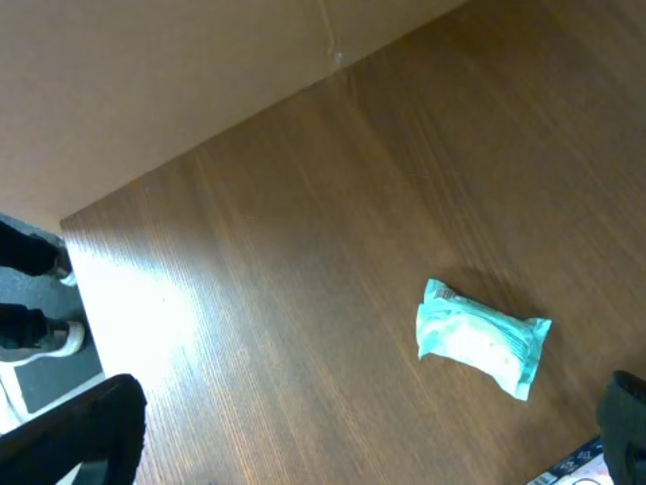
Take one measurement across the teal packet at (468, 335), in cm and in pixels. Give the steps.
Real size ≈ 11.3 cm
Edges: (417, 318), (538, 360)
Apparent size = √((538 - 417)² + (360 - 318)²) = 128 px
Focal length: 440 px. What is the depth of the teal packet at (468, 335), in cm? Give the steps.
Distance from the camera = focal length × real size / apparent size = 440 × 11.3 / 128 = 38.8 cm
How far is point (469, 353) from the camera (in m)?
0.395
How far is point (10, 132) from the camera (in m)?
0.399
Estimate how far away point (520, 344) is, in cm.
37.7
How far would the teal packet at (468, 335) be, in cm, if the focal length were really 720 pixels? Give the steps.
Distance from the camera = focal length × real size / apparent size = 720 × 11.3 / 128 = 63.6 cm
